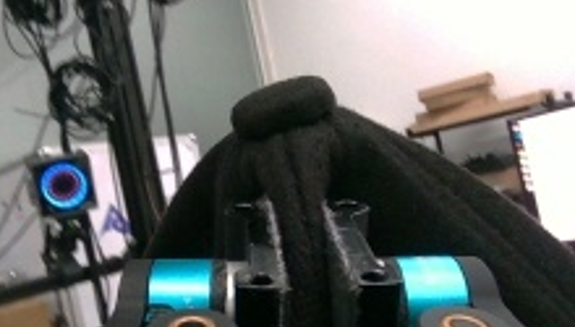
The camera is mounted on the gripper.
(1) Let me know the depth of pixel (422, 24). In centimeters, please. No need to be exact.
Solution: The distance between the lens and pixel (422, 24) is 322 cm.
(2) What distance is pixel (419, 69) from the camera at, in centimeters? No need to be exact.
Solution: Pixel (419, 69) appears at a camera distance of 324 cm.
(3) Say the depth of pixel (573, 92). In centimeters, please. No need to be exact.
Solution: In this image, the depth of pixel (573, 92) is roughly 276 cm.
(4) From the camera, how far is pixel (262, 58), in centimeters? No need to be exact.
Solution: Looking through the camera, pixel (262, 58) is about 393 cm away.
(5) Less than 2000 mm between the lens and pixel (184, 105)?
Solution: No.
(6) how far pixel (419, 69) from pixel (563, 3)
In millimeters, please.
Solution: Going straight from pixel (419, 69) to pixel (563, 3) covers 738 mm.
